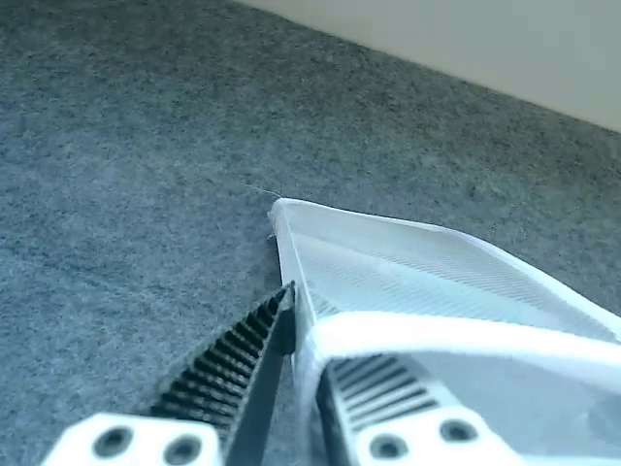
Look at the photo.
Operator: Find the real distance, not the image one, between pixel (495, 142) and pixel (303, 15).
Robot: I get 24cm.
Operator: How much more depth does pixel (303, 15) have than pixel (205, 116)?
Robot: 10cm, approximately.
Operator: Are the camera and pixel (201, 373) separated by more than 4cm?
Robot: yes
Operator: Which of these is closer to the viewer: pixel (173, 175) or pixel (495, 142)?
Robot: Pixel (173, 175) is the nearer one.
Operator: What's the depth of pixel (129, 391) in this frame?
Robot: That's 24cm.
